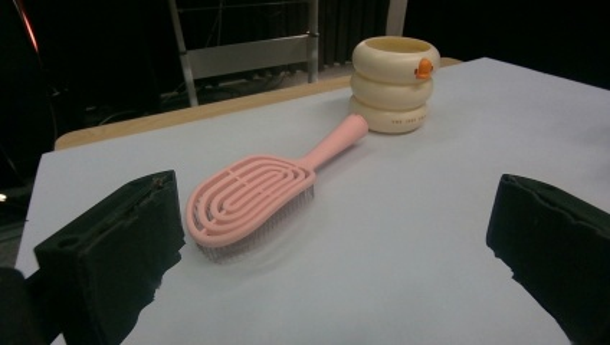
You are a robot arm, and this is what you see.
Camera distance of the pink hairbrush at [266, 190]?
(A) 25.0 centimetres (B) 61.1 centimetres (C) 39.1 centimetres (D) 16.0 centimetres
A
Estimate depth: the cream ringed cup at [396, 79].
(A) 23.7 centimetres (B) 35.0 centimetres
B
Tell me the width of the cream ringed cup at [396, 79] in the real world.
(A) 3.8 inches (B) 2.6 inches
A
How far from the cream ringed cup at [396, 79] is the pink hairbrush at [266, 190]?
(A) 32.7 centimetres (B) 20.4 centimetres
B
